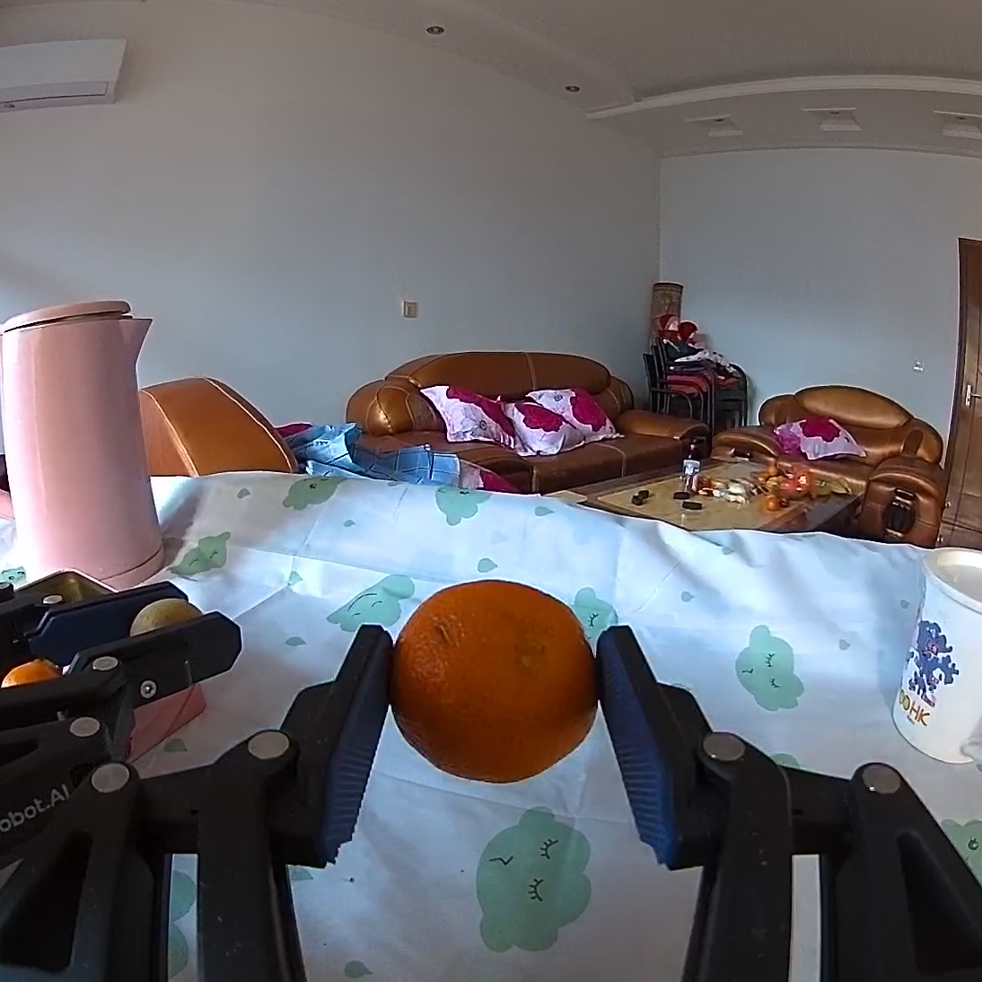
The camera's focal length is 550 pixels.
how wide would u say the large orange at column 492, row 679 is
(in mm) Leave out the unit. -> 42
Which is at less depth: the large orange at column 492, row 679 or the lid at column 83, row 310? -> large orange
